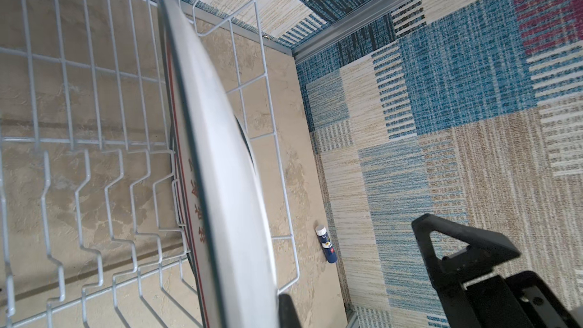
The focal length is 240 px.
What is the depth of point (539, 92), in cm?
43.0
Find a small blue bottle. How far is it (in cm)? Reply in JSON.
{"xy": [321, 230], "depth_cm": 60.2}
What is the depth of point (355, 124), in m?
0.647
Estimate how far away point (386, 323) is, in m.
0.655
